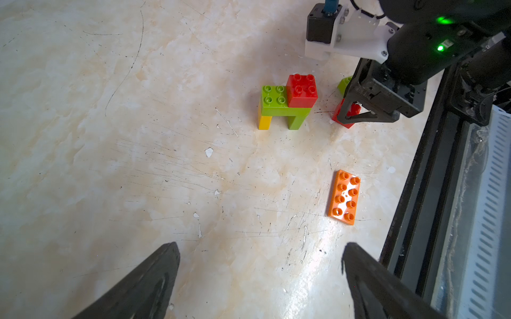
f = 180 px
Measured along the approach axis, the fingertips are short of the green leg seen at 295,121 by 18.5cm.
Along the gripper's pointing direction, the yellow leg seen at 265,120 lies ahead of the fingertips by 18.2cm.
Pointing the fingers straight at the white bracket calls for a shift of 11.2cm right and 10.5cm up.
The side-to-side move that centers the gripper on the green leg seen at 295,121 is 5.5cm right.
According to the wrist camera, the yellow leg seen at 265,120 sits relative to the claw's center line at 1.3cm up.
